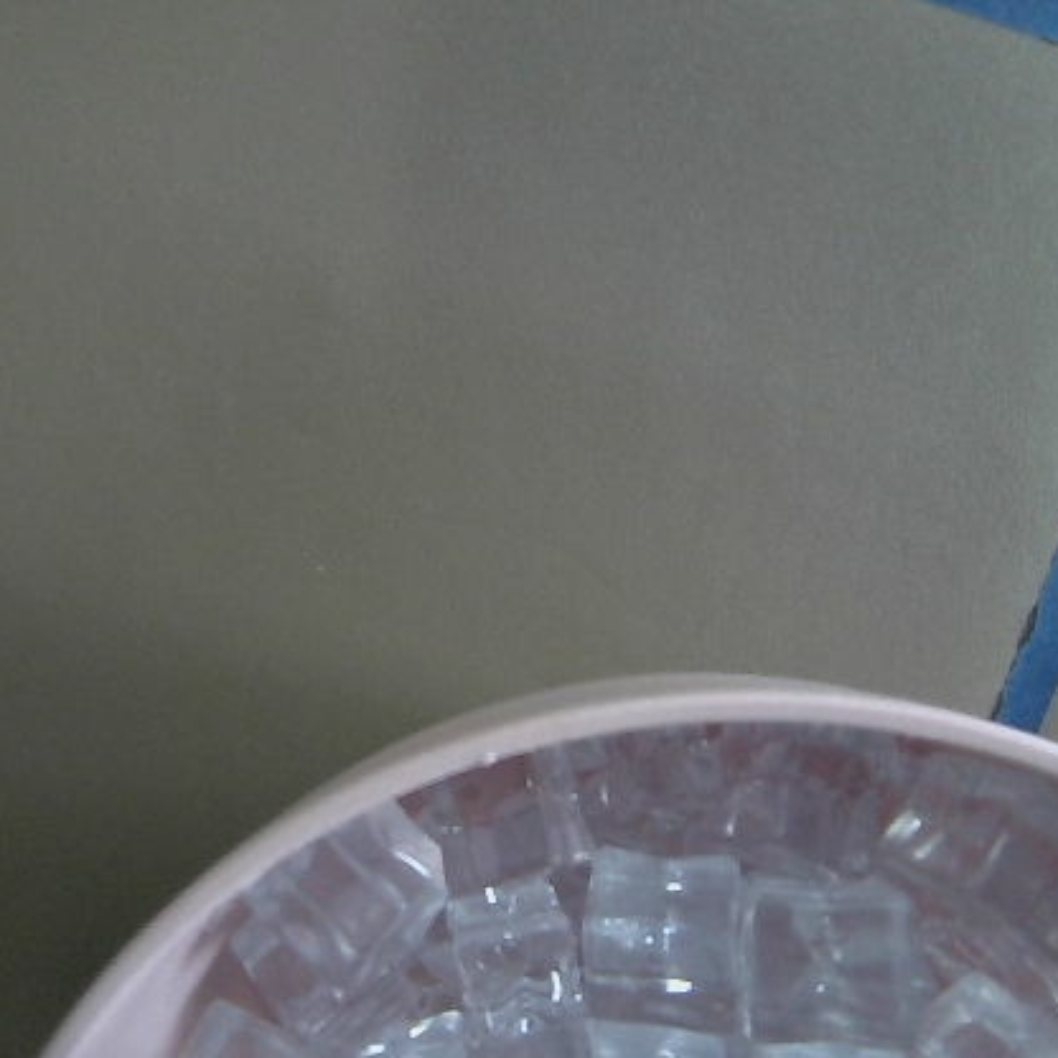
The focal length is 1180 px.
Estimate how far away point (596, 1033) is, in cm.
18.6
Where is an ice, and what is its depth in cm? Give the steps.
Pixel: (657, 932)
Edges: (655, 1020), (666, 858)
Span in pixels = √((666 − 655)² + (1020 − 858)²) = 162 px
Physical span ≈ 2.5 cm
Distance from the camera = focal length × physical span ÷ span in pixels = 1180 × 2.5 ÷ 162 = 18.2 cm
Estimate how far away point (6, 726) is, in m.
0.239
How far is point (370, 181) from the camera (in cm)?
22.3
